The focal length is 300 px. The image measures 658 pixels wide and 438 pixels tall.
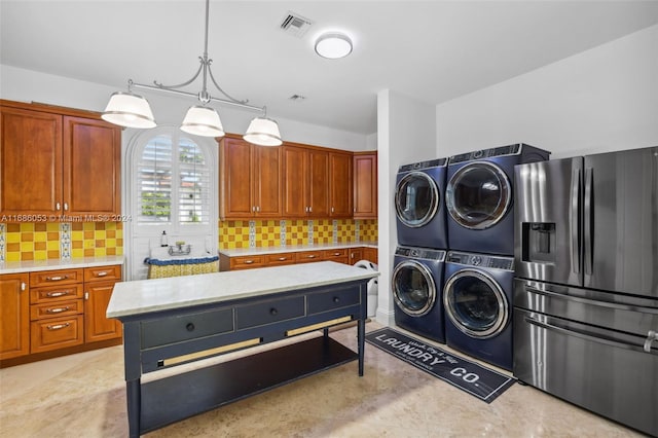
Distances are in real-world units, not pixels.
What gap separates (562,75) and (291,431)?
377 centimetres

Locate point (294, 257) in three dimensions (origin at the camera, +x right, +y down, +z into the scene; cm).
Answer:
(-46, 51, 405)

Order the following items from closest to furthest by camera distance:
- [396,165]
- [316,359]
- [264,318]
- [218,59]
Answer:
1. [264,318]
2. [316,359]
3. [218,59]
4. [396,165]

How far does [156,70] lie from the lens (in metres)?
3.06

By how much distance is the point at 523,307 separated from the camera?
235 cm

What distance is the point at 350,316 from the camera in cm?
231

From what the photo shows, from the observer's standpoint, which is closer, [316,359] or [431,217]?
[316,359]

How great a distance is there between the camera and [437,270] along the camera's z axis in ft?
9.82

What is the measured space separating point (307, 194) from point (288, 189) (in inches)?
12.6

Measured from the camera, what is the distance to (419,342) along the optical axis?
3.09 meters

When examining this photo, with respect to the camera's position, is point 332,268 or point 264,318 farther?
point 332,268

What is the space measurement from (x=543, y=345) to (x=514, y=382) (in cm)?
39

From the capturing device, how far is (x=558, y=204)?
2152 millimetres

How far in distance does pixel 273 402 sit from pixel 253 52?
2.86 metres

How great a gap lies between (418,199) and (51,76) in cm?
404

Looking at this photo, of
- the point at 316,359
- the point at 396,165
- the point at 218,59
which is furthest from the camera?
the point at 396,165

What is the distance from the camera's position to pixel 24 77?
304 cm

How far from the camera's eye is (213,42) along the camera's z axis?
8.45 feet

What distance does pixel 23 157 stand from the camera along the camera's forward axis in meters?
2.76

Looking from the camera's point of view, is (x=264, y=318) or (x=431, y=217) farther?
(x=431, y=217)

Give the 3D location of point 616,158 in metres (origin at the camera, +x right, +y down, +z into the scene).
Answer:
(1.79, -0.38, 1.90)

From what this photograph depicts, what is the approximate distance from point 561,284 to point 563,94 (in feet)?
6.27

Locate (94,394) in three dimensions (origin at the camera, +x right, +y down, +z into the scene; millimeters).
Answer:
(-1717, 1281, 2229)
